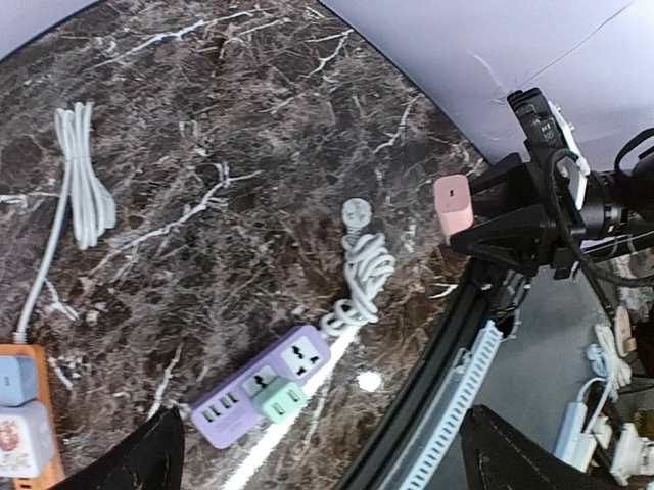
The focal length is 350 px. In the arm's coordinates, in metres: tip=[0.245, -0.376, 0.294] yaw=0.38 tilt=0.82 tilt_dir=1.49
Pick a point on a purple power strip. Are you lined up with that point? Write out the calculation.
Purple power strip: at (226, 413)
Going straight down, the gripper lands at: (210, 372)
Offset right in the picture ≈ 0.011 m
Offset up in the picture ≈ -0.039 m
Picture right, in the arm's axes = (cos(yaw), sin(yaw)) = (cos(0.38), sin(0.38)) = (0.929, 0.371)
Picture up, in the arm's axes = (-sin(yaw), cos(yaw)) = (-0.371, 0.929)
Move = offset right * picture right + offset up * picture up = 0.011 * (0.929, 0.371) + (-0.039) * (-0.371, 0.929) = (0.025, -0.032) m
New position = tip + move = (0.245, -0.376) + (0.025, -0.032) = (0.270, -0.408) m
Distance to move = sqrt(0.025^2 + (-0.032)^2) = 0.041 m
Lined up (within 0.02 m)? 0.041 >= 0.02, so no
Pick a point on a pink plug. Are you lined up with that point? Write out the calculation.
Pink plug: at (453, 198)
Going straight down, the gripper lands at: (210, 372)
Offset right in the picture ≈ 0.142 m
Offset up in the picture ≈ 0.130 m
Picture right, in the arm's axes = (cos(yaw), sin(yaw)) = (cos(0.38), sin(0.38)) = (0.929, 0.371)
Picture up, in the arm's axes = (-sin(yaw), cos(yaw)) = (-0.371, 0.929)
Move = offset right * picture right + offset up * picture up = 0.142 * (0.929, 0.371) + 0.130 * (-0.371, 0.929) = (0.084, 0.173) m
New position = tip + move = (0.245, -0.376) + (0.084, 0.173) = (0.329, -0.203) m
Distance to move = sqrt(0.084^2 + 0.173^2) = 0.192 m
Lined up (within 0.02 m)? 0.192 >= 0.02, so no
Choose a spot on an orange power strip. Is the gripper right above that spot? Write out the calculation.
Orange power strip: at (53, 475)
Going straight down, the gripper lands at: (210, 372)
Offset right in the picture ≈ -0.167 m
Offset up in the picture ≈ -0.115 m
Picture right, in the arm's axes = (cos(yaw), sin(yaw)) = (cos(0.38), sin(0.38)) = (0.929, 0.371)
Picture up, in the arm's axes = (-sin(yaw), cos(yaw)) = (-0.371, 0.929)
Move = offset right * picture right + offset up * picture up = -0.167 * (0.929, 0.371) + (-0.115) * (-0.371, 0.929) = (-0.112, -0.169) m
New position = tip + move = (0.245, -0.376) + (-0.112, -0.169) = (0.133, -0.545) m
Distance to move = sqrt((-0.112)^2 + (-0.169)^2) = 0.203 m
Lined up (within 0.02 m)? 0.203 >= 0.02, so no
